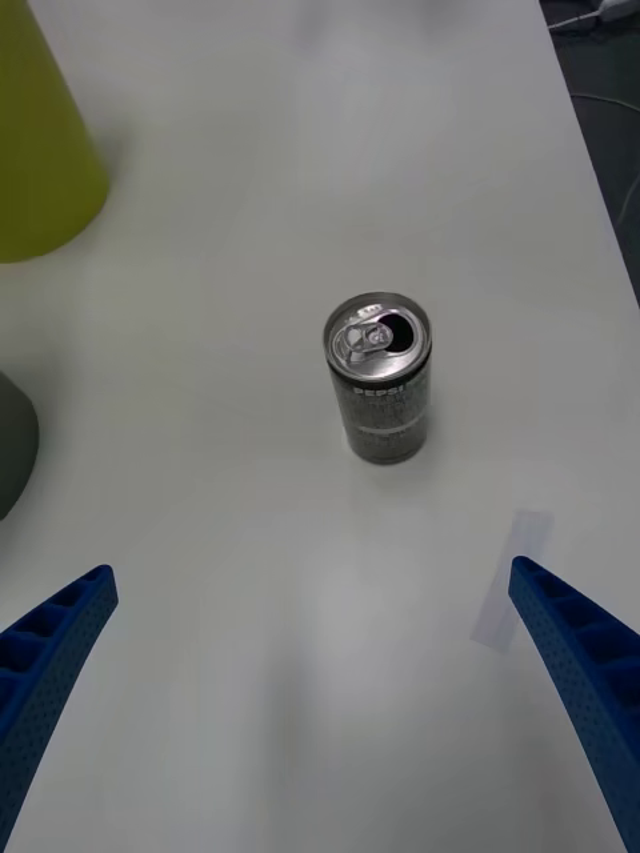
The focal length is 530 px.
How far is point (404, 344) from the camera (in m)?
0.25
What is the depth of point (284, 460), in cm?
34.5
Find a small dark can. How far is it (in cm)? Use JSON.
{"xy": [379, 383], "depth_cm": 24.4}
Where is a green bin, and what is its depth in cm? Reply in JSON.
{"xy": [40, 147], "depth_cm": 41.7}
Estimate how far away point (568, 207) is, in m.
0.40
